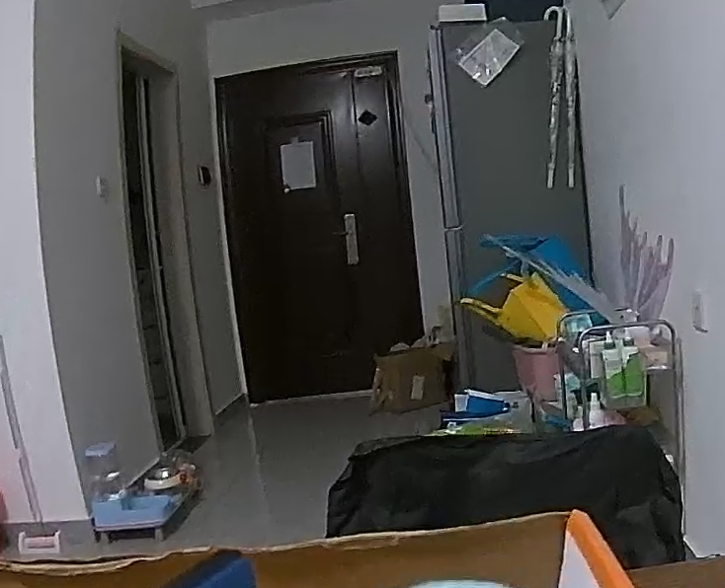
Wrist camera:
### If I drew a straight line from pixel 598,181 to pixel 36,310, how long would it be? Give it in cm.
Roughly 205.9 centimeters in a straight line.

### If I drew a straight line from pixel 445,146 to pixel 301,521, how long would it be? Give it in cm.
Roughly 149.5 centimeters in a straight line.

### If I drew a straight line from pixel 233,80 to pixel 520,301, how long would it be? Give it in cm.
Roughly 295.1 centimeters in a straight line.

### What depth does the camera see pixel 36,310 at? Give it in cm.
The depth is 250.5 centimeters.

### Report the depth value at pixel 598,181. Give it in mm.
2480 millimeters from the camera.

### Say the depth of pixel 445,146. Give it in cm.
Roughly 277.2 centimeters.

